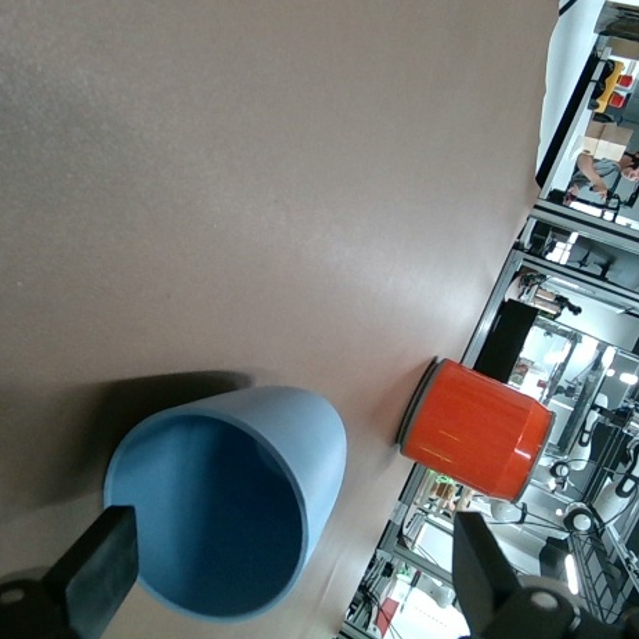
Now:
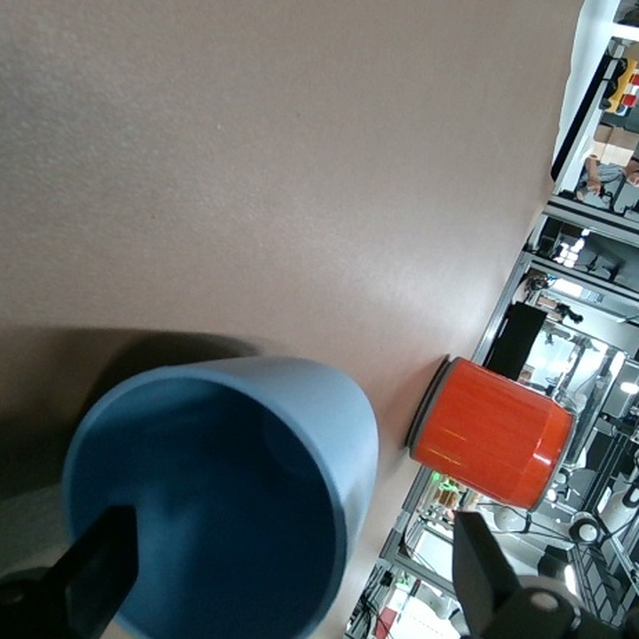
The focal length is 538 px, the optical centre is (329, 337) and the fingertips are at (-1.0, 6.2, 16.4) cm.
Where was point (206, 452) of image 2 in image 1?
[208, 464]
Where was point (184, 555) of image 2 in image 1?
[193, 544]
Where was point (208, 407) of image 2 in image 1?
[209, 434]
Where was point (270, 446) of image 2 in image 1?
[260, 456]
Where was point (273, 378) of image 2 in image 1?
[258, 411]
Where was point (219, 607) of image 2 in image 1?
[219, 583]
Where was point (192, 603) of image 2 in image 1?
[200, 580]
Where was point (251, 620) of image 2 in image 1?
[243, 592]
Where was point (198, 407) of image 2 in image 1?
[201, 435]
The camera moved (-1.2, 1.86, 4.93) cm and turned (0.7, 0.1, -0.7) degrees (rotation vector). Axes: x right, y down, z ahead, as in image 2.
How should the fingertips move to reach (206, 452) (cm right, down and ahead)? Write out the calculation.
In image 1: (208, 464)
Lens distortion: small
With the camera's turn undone = (208, 464) rotated by (-0.7, -0.1, 0.7) degrees = (205, 470)
Disparity in y = 470 - 452 = 18 px
Pixels from centre = 470 - 337 = 133 px
Depth = (focal length * move down - pixels from centre * move ahead) / disparity = (538 * 1.86 - 133 * 4.93) / 18 = (1000.68 - 655.69) / 18 = 344.99 / 18 = 19.2 cm
Right of the camera = (x - centre x) * depth / focal length = (206 - 329) * 19.2 / 538 = -4.4 cm
Down from the camera = (y - centre y) * depth / focal length = (452 - 337) * 19.2 / 538 = 4.1 cm
From the fingertips = (right, down, depth) - fingertips = (-4.4, 4.1, 19.2) - (-1.0, 6.2, 16.4) = (-3.4, -2.1, 2.8) cm
Between the fingers? no
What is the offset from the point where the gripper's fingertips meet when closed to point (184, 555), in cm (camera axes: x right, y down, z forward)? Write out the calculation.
In image 1: (193, 544)
Lens distortion: small
With the camera's turn undone = (193, 544) rotated by (-0.7, -0.1, 0.7) degrees = (189, 550)
Disparity in x = 189 - 184 = 5 px, too small to triangulate
Depth by eye ≈ 16.5 cm
Right of the camera = (x - centre x) * depth / focal length = (184 - 329) * 16.5 / 538 = -4.4 cm
Down from the camera = (y - centre y) * depth / focal length = (555 - 337) * 16.5 / 538 = 6.7 cm
From the fingertips = (right, down, depth) - fingertips = (-4.4, 6.7, 16.5) - (-1.0, 6.2, 16.4) = (-3.4, 0.5, 0.1) cm
Between the fingers? maybe
